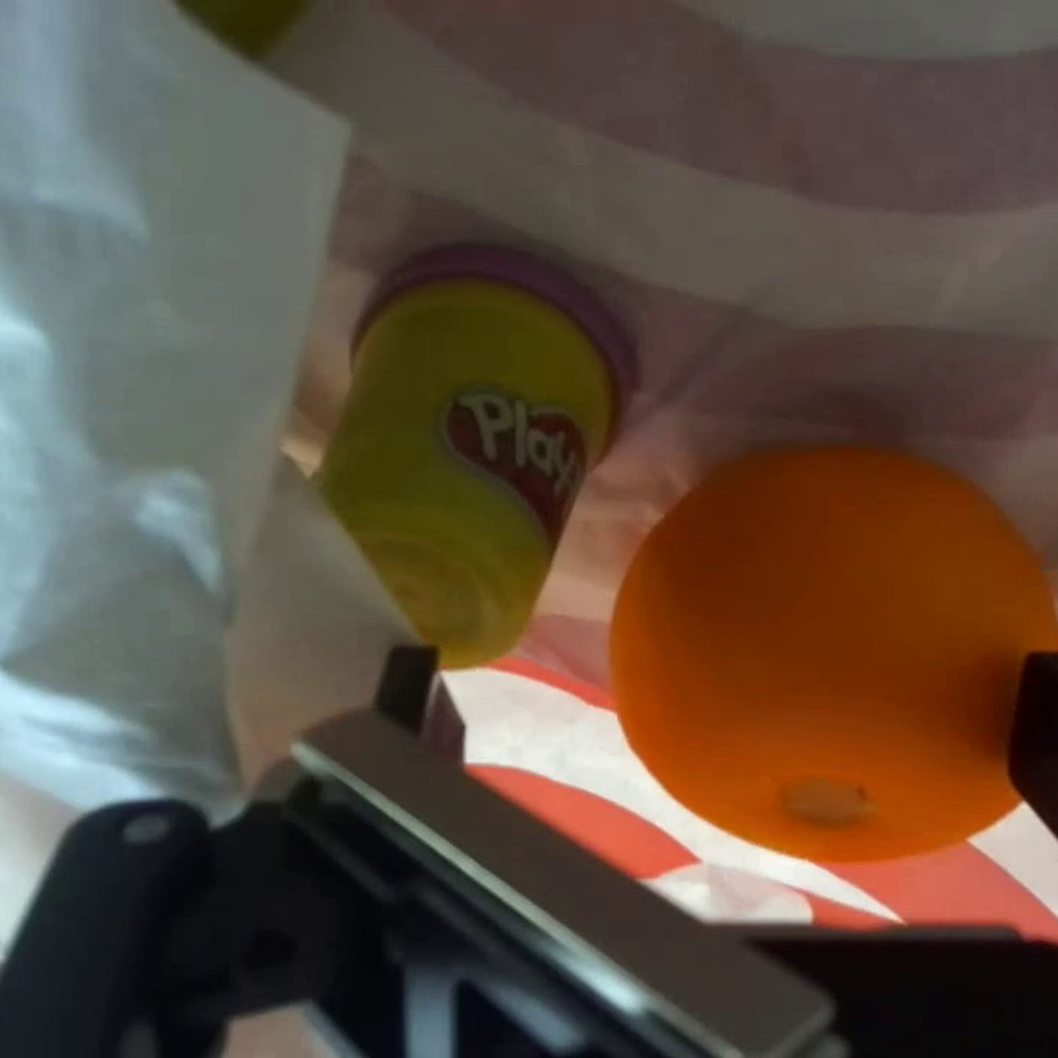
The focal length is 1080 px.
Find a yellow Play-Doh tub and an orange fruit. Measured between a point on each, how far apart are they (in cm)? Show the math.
Yellow Play-Doh tub: at (470, 463), depth ≈ 15.4 cm
Orange fruit: at (823, 631), depth ≈ 15.7 cm
Offset in the image plane ≈ 5.7 cm
Depth offset = 15.7 − 15.4 = 0.3 cm
Total distance = √(offset in the image plane² + depth offset²) = √(5.7² + 0.3²) = 5.7 cm
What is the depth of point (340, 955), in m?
0.112
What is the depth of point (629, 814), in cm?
30.7
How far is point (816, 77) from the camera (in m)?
0.142
